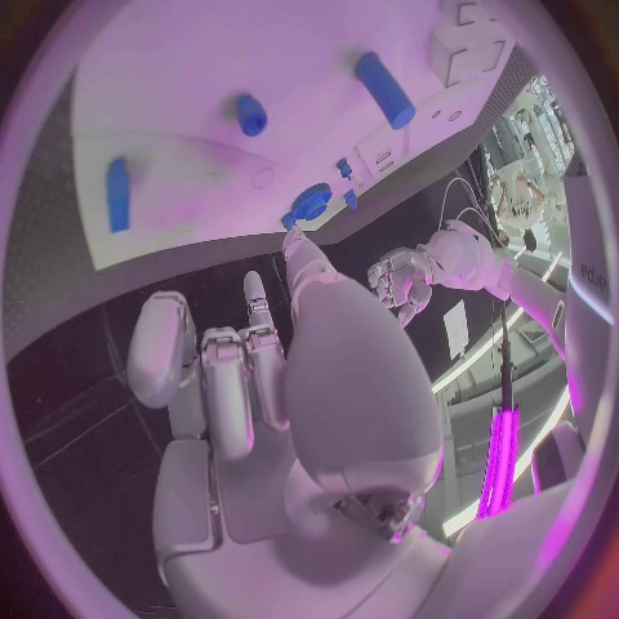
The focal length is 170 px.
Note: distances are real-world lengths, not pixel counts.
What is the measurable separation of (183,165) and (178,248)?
98mm

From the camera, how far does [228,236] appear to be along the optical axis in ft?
0.675

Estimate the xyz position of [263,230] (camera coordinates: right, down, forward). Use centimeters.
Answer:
(-6.1, -9.5, 24.7)

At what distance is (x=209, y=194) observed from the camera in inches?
4.66

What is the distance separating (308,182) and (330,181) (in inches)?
1.70

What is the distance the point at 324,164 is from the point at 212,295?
0.682 metres

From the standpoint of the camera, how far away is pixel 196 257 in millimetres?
202

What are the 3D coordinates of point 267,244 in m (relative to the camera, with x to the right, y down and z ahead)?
(-0.071, -0.100, 0.325)

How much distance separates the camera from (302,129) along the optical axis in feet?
0.322

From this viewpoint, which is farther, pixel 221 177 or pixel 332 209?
pixel 332 209

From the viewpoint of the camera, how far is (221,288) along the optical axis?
0.724 m

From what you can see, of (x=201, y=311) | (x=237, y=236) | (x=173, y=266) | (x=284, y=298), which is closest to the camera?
(x=173, y=266)

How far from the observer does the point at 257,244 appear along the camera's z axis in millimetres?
294

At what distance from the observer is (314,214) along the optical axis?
0.236m

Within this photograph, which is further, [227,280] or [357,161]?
[227,280]

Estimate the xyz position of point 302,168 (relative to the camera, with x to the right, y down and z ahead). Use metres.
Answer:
(-0.002, -0.116, 0.157)

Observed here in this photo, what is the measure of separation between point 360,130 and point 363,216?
1.382 feet

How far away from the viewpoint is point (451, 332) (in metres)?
0.965

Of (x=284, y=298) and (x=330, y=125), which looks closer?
(x=330, y=125)

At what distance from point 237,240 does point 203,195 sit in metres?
0.122

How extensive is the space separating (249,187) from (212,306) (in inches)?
26.01

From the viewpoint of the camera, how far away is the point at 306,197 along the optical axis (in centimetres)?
20.3

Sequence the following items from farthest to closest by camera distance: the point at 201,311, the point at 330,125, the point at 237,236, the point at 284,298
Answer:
the point at 284,298
the point at 201,311
the point at 237,236
the point at 330,125
